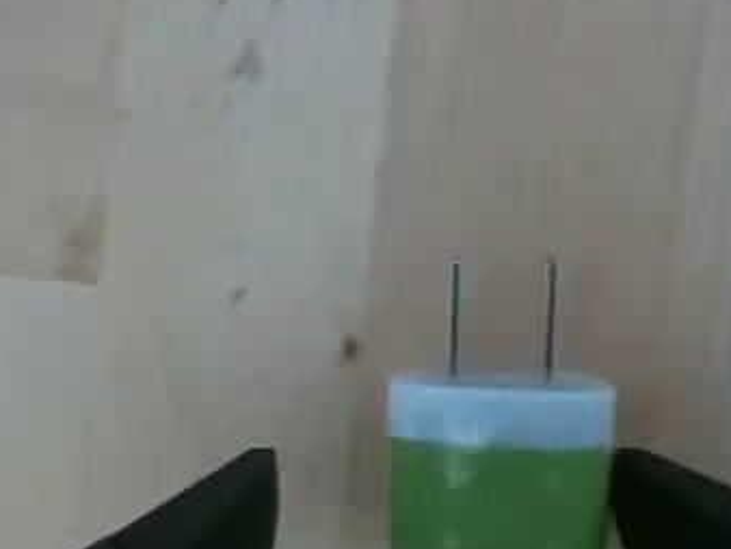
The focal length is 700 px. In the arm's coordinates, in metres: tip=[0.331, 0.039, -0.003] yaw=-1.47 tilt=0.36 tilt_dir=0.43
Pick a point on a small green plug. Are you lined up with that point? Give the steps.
Small green plug: pixel (504, 511)
Spot straight below the gripper: (444, 470)
Gap right in the picture ≈ 0.008 m
Gap up in the picture ≈ -0.001 m
Picture right, in the arm's axes = (cos(yaw), sin(yaw)) = (cos(-1.47), sin(-1.47)) = (0.101, -0.995)
Picture up, in the arm's axes = (-sin(yaw), cos(yaw)) = (0.995, 0.101)
Move = gap right × picture right + gap up × picture up = 0.008 × (0.101, -0.995) + (-0.001) × (0.995, 0.101) = (0.000, -0.008) m
Goal = tip + move = (0.331, 0.039) + (0.000, -0.008) = (0.331, 0.031) m
Length of the move = √(0.000² + (-0.008)²) = 0.008 m
Lined up (within 0.02 m)? 0.008 < 0.02, so yes
